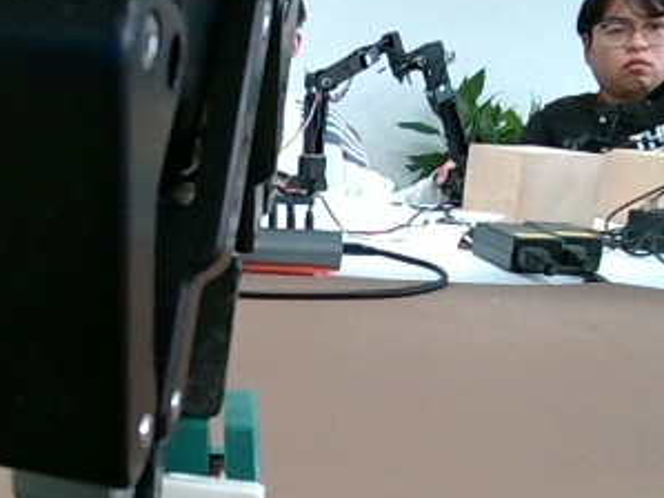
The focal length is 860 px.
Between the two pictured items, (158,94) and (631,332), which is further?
(631,332)

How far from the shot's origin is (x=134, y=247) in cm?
10.6

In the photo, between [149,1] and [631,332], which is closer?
[149,1]

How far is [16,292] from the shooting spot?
0.106m

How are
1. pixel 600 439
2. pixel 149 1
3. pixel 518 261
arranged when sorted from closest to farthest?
pixel 149 1 < pixel 600 439 < pixel 518 261

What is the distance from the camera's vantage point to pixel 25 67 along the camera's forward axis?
0.095 meters

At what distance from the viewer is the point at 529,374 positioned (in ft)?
1.411

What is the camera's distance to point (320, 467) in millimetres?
293

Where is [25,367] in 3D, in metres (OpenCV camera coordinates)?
(-0.041, 0.016, 0.111)

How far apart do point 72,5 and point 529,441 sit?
281mm

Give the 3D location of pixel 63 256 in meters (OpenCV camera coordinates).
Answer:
(-0.033, 0.001, 0.104)

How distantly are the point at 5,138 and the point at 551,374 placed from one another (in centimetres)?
37.2

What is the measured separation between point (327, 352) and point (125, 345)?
0.335 m

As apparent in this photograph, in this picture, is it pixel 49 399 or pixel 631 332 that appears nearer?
pixel 49 399

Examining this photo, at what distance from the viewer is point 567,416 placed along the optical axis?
36.8cm

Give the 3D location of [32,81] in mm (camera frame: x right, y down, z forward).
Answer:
(-33, -19, 95)

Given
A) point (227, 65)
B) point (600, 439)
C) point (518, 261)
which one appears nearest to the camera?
point (227, 65)

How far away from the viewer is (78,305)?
4.20 inches

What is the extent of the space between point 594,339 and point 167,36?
45.0 centimetres

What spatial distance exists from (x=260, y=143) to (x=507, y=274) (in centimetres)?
61.3

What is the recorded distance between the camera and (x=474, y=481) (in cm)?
29.1

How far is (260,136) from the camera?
0.545 feet

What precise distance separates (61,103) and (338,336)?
0.384m
